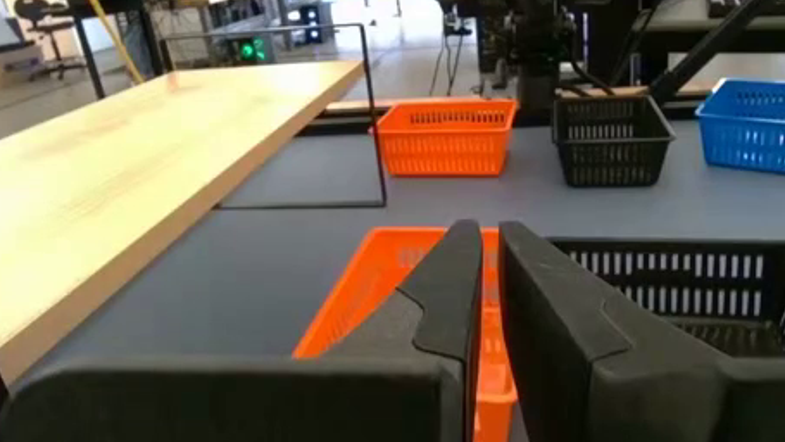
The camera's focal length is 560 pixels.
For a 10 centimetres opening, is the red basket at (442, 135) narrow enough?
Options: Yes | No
No
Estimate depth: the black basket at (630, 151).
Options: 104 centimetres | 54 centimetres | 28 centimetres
54 centimetres
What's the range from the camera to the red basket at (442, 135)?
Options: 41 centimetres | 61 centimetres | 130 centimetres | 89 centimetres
61 centimetres
